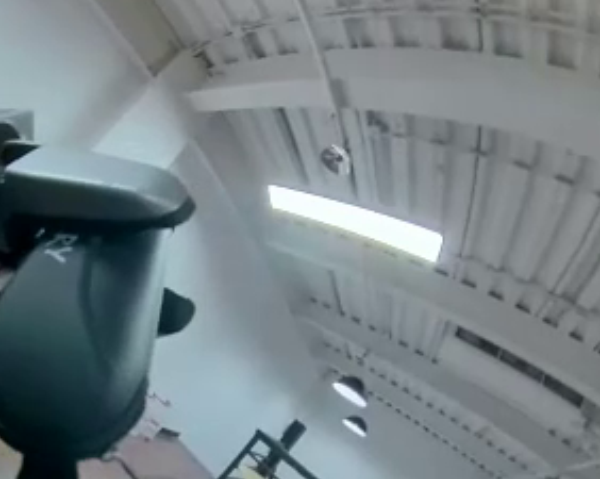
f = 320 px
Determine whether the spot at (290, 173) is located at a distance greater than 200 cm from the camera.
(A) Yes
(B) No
A
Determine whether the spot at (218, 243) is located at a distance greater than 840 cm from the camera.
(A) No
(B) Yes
A
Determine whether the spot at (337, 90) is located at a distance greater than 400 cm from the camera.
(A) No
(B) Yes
A
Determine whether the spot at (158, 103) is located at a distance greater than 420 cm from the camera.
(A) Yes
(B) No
B
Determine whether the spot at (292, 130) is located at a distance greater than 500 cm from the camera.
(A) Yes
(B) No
B
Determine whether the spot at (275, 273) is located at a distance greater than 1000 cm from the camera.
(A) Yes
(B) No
B
